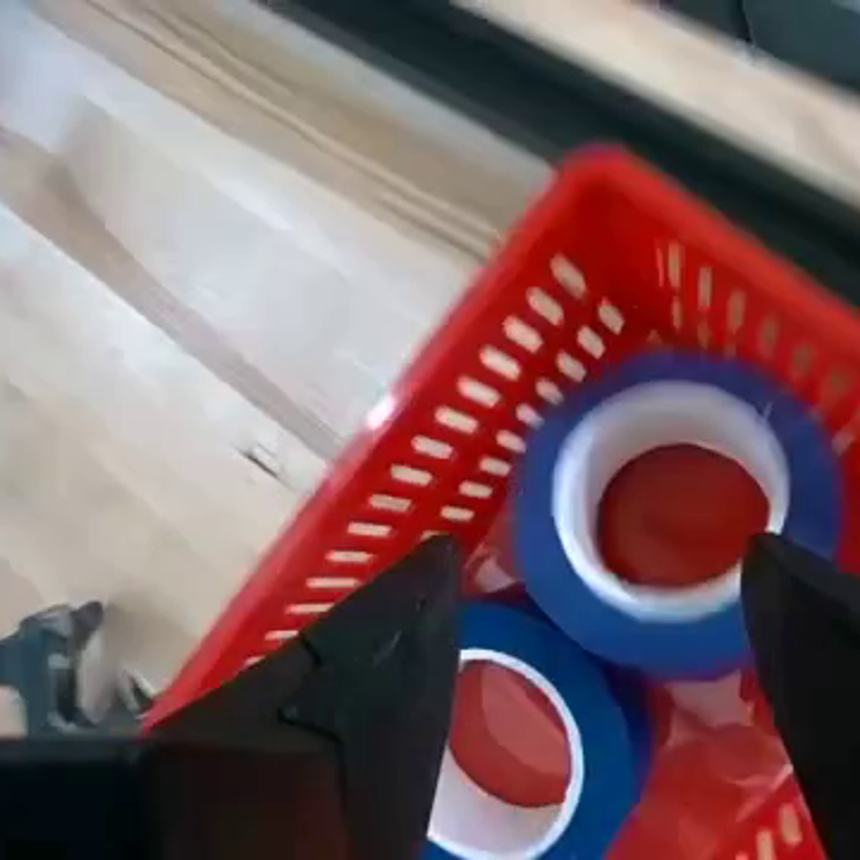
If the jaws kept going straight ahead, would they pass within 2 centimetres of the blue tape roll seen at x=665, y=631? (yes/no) No
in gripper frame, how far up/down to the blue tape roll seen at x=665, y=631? 2.9 centimetres down
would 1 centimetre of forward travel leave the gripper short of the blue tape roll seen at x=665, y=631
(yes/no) Yes
